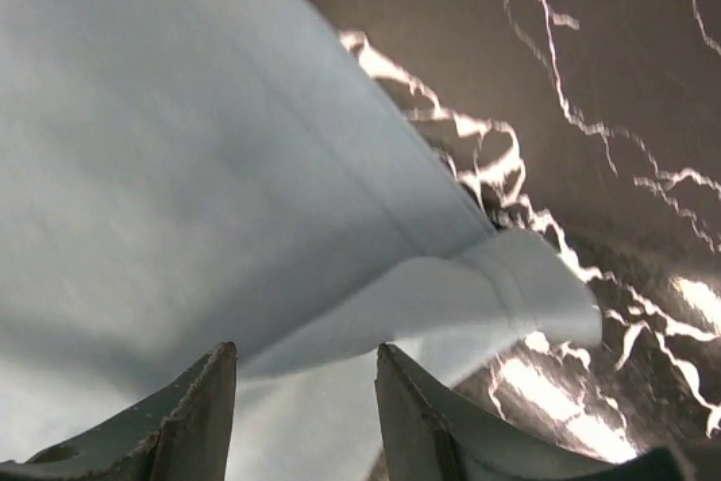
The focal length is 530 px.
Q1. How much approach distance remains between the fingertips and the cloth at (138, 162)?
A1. 6.4 centimetres

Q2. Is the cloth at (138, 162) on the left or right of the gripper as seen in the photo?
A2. Left

